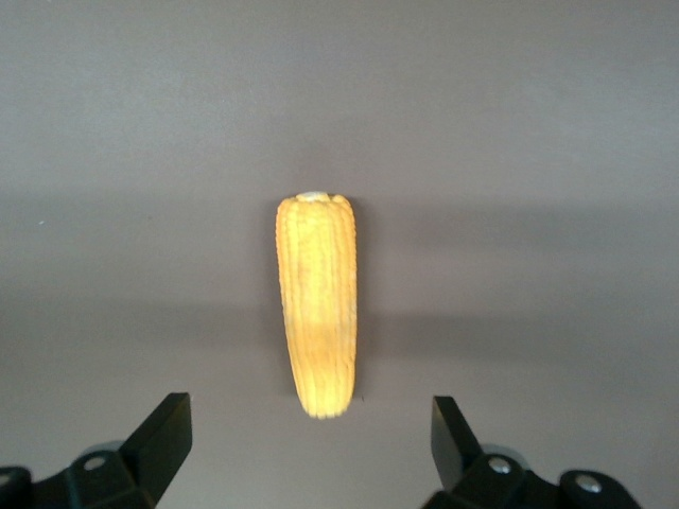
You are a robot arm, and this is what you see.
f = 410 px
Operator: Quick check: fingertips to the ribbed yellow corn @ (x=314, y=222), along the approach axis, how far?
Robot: 9.3 cm
